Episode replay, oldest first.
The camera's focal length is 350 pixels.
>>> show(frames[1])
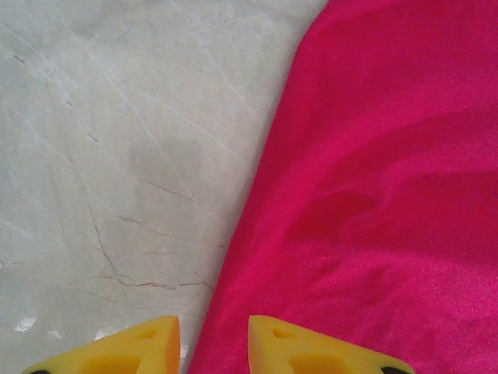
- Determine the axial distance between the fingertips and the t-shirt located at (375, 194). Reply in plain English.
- It's 66 mm.
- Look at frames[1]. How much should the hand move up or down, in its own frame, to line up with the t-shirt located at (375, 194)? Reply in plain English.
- 11 mm up relative to the gripper axis.
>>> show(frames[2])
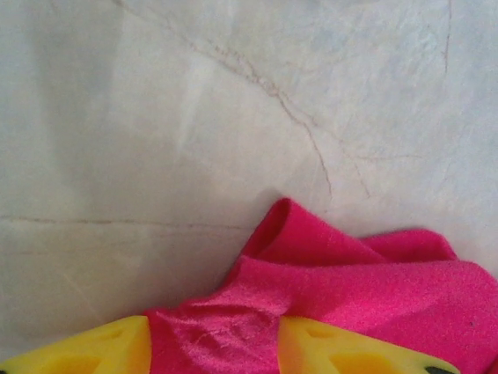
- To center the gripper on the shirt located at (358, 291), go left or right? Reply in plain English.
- The answer is right.
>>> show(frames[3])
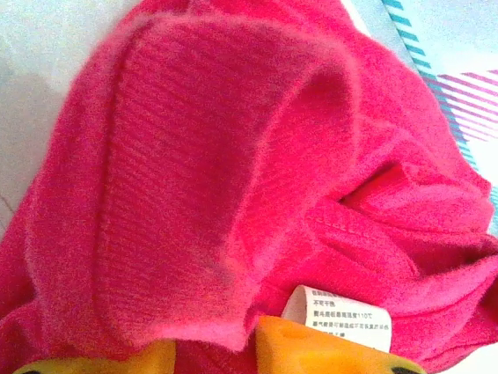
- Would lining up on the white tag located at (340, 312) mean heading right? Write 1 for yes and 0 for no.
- 1
